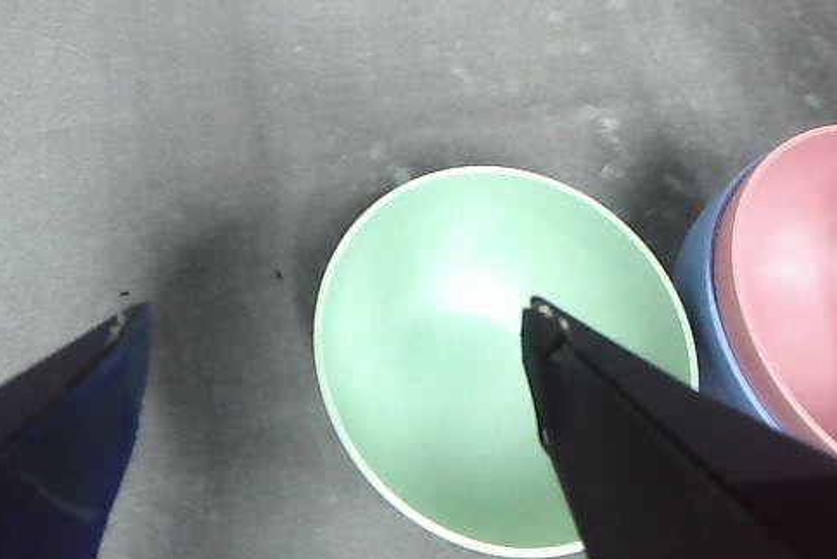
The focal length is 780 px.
the blue bowl seen at (723, 381) alignment move from the tool axis ... 15.2 cm right, 11.7 cm down
the green bowl seen at (431, 279) lateral position vs fingertips ... 4.5 cm right
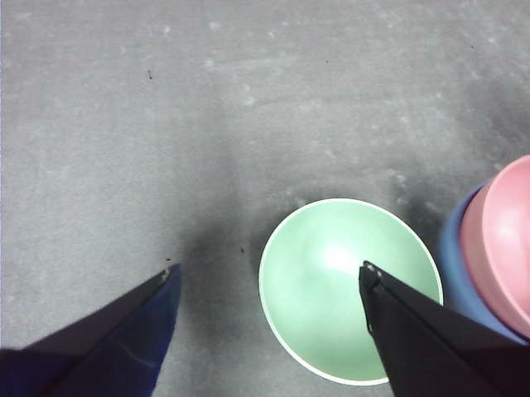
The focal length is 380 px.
the blue bowl seen at (460, 295) alignment move from the tool axis ... 14.9 cm right, 10.4 cm down
the green bowl seen at (315, 252) lateral position vs fingertips ... 4.5 cm right
